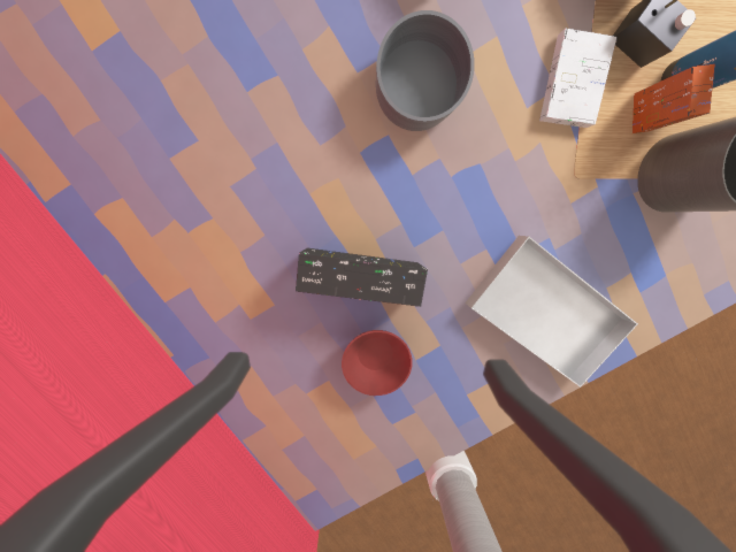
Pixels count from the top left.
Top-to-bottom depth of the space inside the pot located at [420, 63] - 4.9 cm
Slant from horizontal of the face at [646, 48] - 90 deg
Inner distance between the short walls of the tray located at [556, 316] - 24.6 cm
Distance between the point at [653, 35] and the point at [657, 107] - 9.0 cm
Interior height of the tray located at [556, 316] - 2.7 cm
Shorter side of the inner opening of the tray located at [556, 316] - 13.7 cm
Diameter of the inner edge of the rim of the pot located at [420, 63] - 11.8 cm
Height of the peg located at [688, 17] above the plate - 0.8 cm
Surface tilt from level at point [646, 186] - 89 deg
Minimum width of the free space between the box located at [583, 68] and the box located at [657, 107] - 5.9 cm
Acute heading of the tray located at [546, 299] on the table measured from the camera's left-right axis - 36 deg
